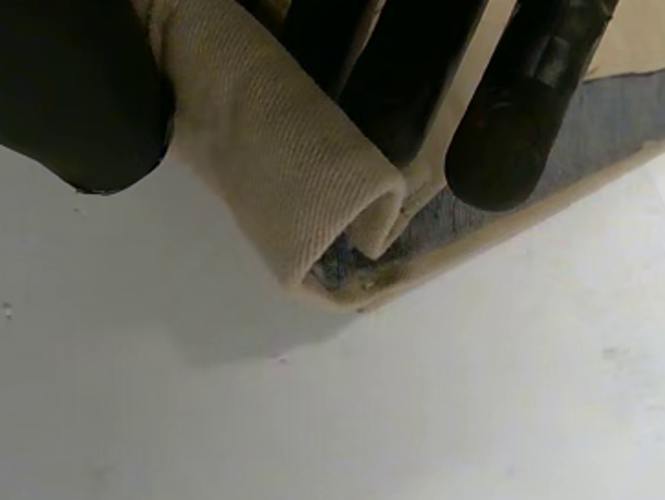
Camera distance of the surface at (394, 99), in cm? Answer in JSON.
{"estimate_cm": 12.3}
Camera distance of the surface at (165, 330), in cm? Answer in JSON.
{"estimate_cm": 13.7}
Camera distance of the surface at (255, 101), in cm? Answer in JSON.
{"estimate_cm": 10.2}
